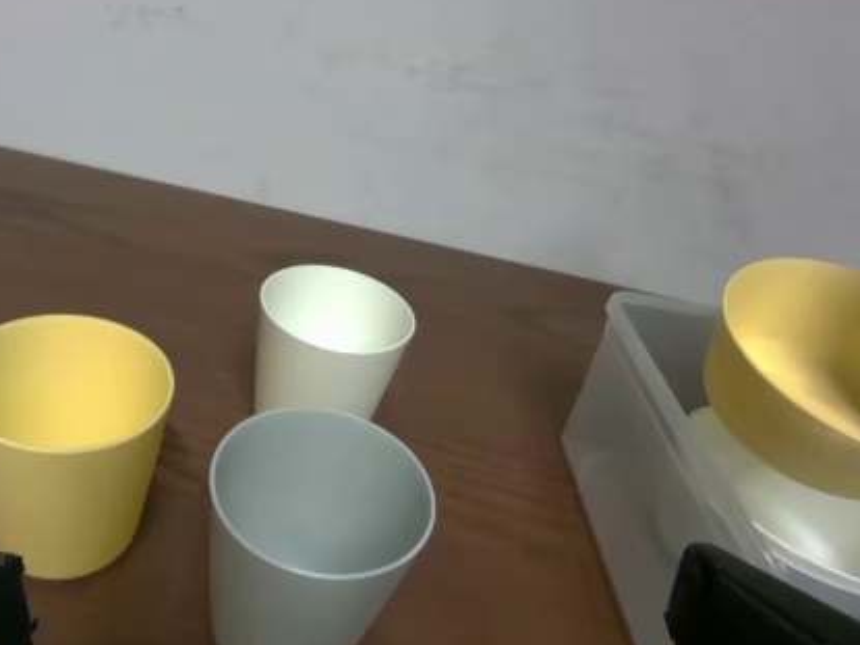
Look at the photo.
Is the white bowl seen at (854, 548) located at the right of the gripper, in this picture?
yes

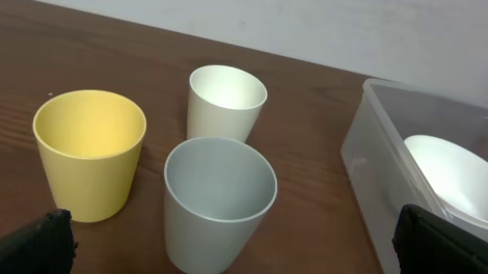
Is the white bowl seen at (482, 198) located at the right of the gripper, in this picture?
yes

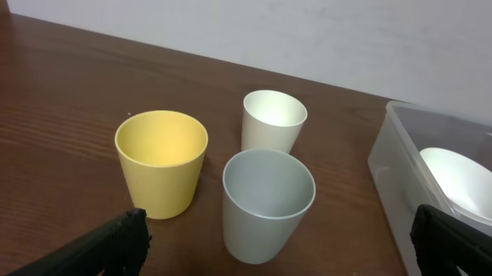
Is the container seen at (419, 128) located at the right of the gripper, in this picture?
yes

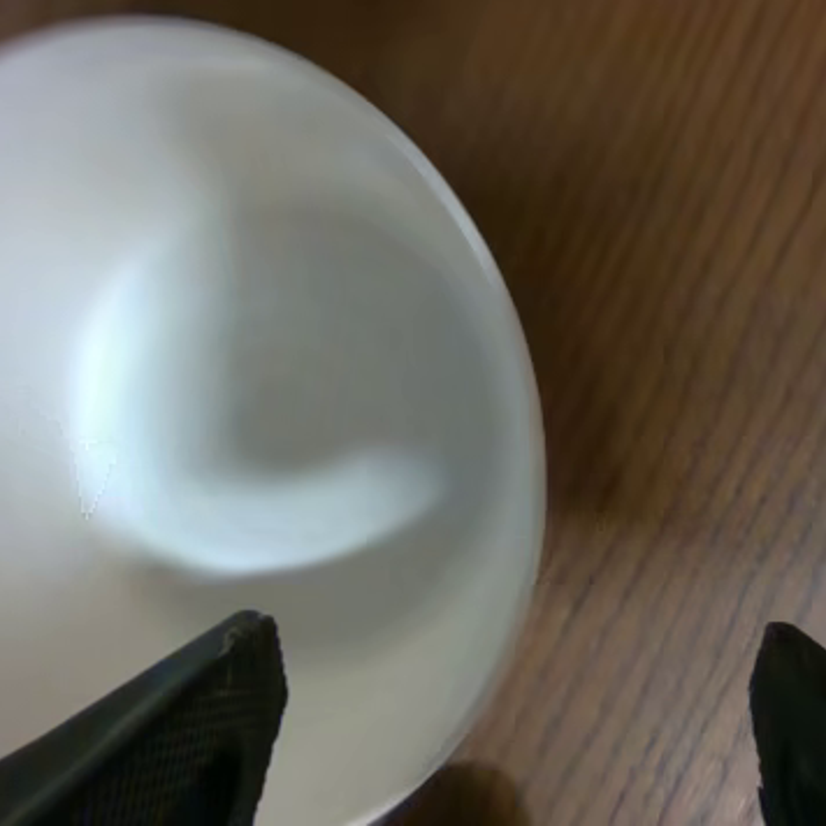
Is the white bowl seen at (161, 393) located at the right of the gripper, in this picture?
no

